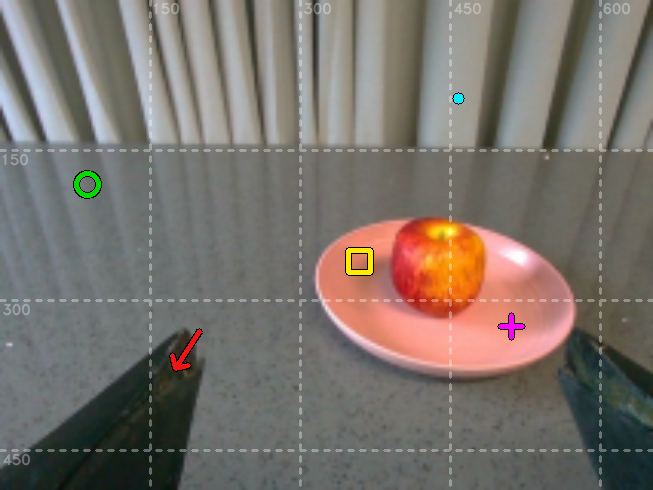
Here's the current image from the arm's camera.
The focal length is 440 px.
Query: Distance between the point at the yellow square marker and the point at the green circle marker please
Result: Approximately 41.8 cm.
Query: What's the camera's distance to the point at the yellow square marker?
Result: 39.6 cm or so.
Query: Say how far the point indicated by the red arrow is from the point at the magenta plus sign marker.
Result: Best guess: 29.6 cm.
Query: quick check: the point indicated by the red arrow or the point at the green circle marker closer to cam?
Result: The point indicated by the red arrow is closer to the camera.
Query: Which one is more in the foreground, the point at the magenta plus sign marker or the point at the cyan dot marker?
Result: the point at the magenta plus sign marker
